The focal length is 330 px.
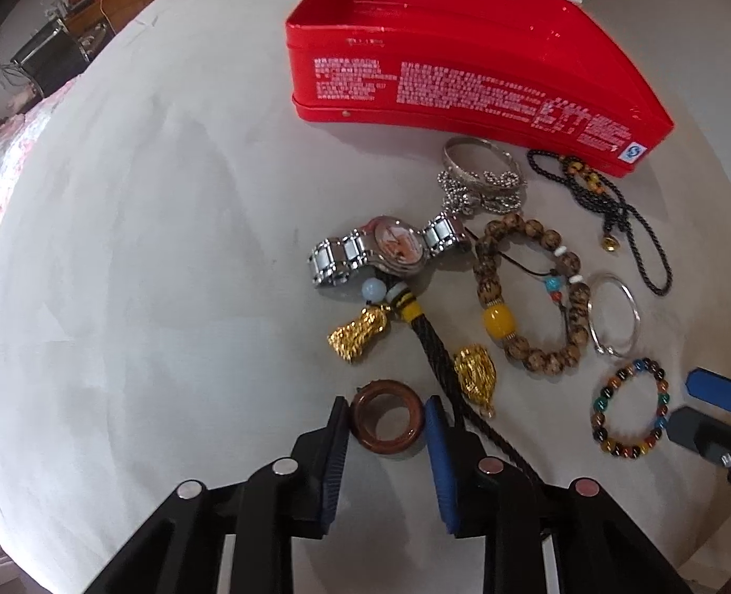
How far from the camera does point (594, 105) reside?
0.13 m

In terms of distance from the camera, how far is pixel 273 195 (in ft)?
0.51

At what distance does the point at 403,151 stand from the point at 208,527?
7.35 inches

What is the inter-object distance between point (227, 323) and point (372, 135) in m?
0.13

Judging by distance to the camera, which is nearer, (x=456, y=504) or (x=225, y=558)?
(x=456, y=504)

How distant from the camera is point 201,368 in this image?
12.8 centimetres

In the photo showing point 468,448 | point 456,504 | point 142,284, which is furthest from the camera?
point 142,284

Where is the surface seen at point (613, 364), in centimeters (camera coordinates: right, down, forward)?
(13.3, 3.4, 13.3)

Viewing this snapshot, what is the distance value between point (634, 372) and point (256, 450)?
19.7cm

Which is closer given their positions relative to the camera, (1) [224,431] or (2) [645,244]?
(1) [224,431]

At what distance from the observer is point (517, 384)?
0.13 metres

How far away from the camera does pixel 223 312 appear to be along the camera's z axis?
0.14 m

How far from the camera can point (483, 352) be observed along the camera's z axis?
13.0 cm

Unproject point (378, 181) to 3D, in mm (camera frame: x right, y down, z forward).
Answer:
(6, -60, 160)

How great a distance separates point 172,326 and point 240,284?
0.131 feet

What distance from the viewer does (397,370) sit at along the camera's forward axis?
0.429 ft

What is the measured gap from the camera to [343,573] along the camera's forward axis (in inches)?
4.01

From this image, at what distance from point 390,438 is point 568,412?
8.8cm

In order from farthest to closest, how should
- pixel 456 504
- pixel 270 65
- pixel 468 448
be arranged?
1. pixel 270 65
2. pixel 468 448
3. pixel 456 504

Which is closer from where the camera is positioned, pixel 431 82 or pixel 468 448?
pixel 468 448

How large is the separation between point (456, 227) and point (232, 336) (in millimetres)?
110

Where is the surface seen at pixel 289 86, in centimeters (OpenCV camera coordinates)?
(-5.4, -14.6, 18.5)

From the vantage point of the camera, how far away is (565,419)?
0.409 ft
